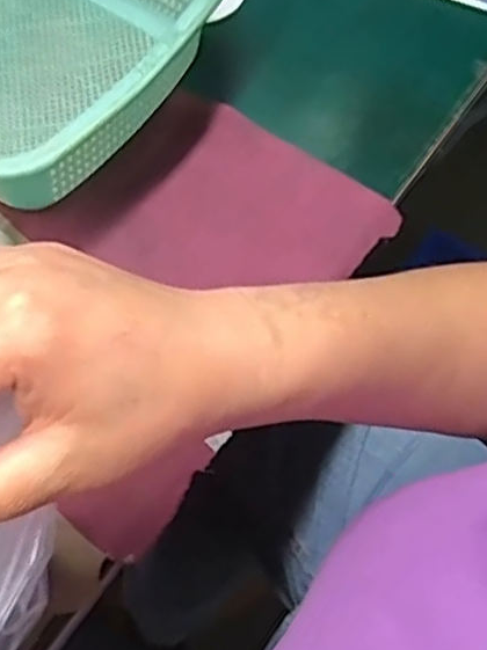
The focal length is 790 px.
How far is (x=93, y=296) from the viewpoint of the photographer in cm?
22.5

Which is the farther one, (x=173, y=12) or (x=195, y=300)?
(x=173, y=12)

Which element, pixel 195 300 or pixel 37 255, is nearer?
pixel 37 255

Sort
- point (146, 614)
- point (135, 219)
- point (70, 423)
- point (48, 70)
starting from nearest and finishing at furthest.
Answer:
1. point (70, 423)
2. point (135, 219)
3. point (48, 70)
4. point (146, 614)

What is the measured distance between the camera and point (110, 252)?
0.460m

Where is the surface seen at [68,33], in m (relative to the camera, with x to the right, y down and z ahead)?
(-0.121, -0.200, 0.541)

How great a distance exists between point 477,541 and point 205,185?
11.21 inches

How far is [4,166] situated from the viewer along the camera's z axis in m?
0.392

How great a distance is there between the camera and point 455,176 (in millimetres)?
1899

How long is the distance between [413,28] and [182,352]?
422mm

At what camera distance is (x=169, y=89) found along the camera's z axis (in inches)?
19.67

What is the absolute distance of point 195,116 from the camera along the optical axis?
50.3 centimetres

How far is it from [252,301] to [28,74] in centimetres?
33.3

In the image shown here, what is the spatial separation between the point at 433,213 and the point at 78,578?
1.711 meters

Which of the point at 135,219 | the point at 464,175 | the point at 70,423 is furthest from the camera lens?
the point at 464,175

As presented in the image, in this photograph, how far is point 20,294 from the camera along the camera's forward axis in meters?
0.211

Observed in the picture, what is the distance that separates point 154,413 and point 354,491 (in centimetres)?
38.8

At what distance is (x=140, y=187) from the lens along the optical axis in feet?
1.579

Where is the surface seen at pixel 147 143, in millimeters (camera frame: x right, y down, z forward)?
(-61, -113, 491)

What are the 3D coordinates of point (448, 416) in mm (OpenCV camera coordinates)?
(85, 39, 340)

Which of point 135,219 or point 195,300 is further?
point 135,219

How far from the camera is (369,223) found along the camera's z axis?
0.482 meters

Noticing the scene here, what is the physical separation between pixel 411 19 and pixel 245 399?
0.419 m
